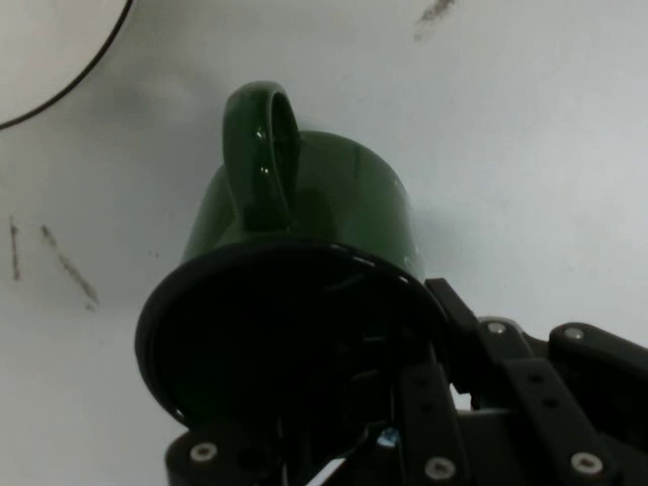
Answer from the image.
Prompt: Depth of the surface at (85, 235) from the viewer?
Response: 29.3 cm.

Prompt: How far does the camera sit from the surface at (470, 270)?
Response: 28.4 cm.

Prompt: What's the distance to the surface at (6, 456) from the camera position?
Response: 32.6 cm.

Prompt: How much distance separates the camera from the surface at (440, 189)?
Response: 27.6 cm.

Prompt: The surface at (154, 438) — depth?
Response: 31.7 cm.

